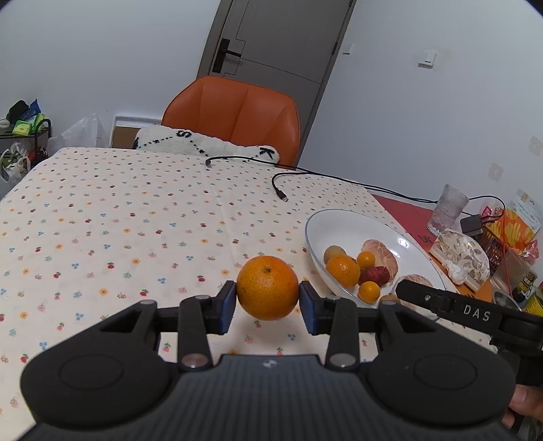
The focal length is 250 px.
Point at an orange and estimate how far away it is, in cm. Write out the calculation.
Pixel: (266, 282)
Edge pixels: (267, 255), (267, 320)
Span in the image = 320 - 255 = 65 px
Real span ~ 3.9 cm
Depth = focal length * real span / span in the image = 250 * 3.9 / 65 = 15.0 cm
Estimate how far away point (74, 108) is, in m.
1.13
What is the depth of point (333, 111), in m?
1.50
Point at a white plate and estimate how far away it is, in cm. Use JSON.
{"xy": [345, 228], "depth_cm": 34.7}
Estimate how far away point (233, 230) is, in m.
0.30
